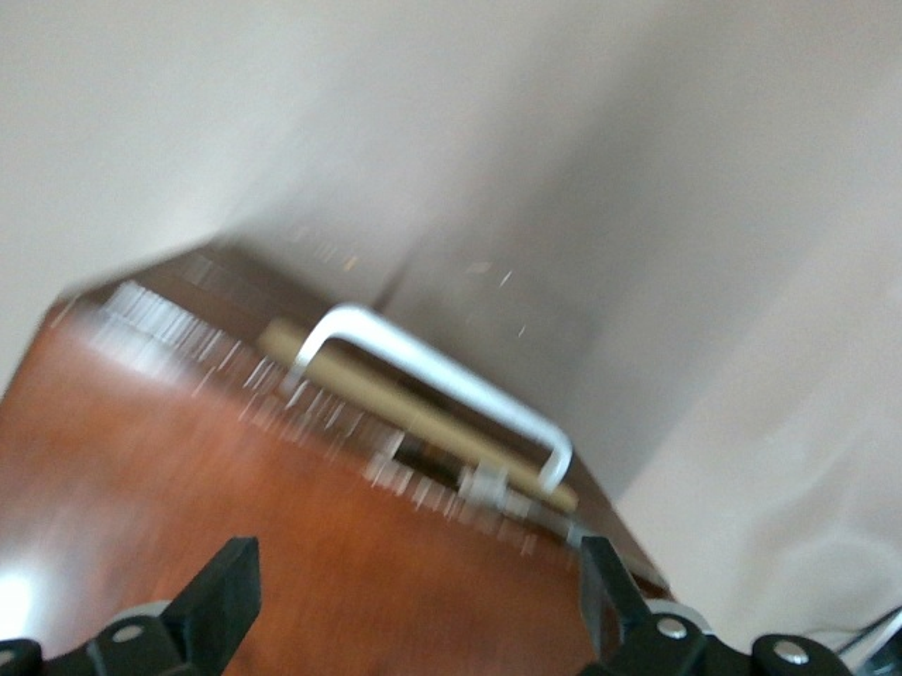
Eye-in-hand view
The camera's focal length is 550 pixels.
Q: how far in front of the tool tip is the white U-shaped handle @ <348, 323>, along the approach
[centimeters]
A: 11.5 centimeters
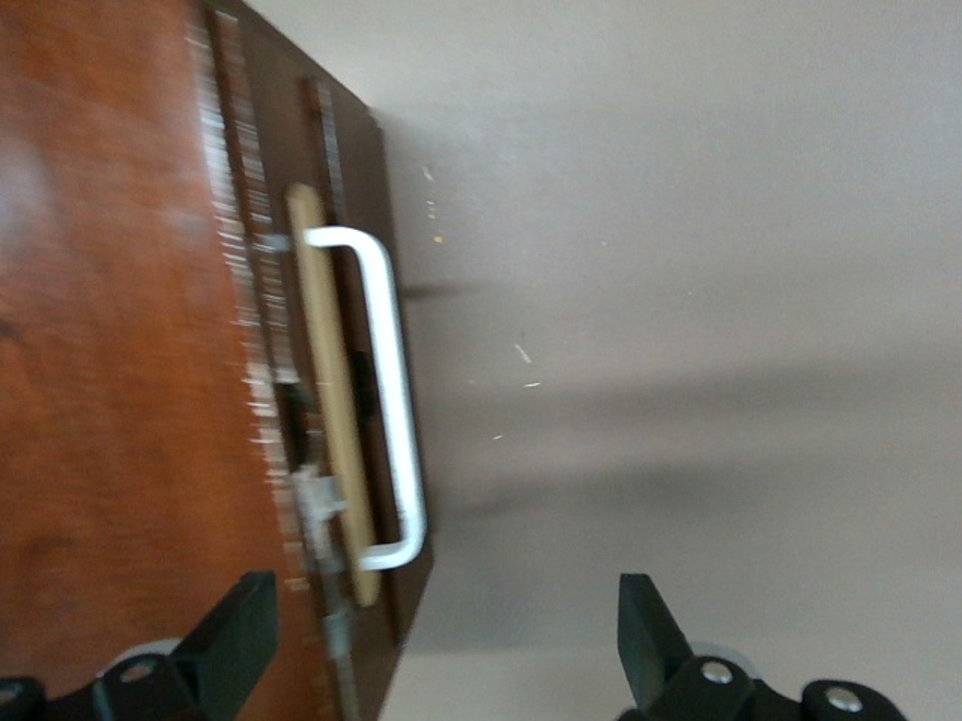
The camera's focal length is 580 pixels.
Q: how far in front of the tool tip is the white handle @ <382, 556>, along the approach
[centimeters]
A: 10.6 centimeters
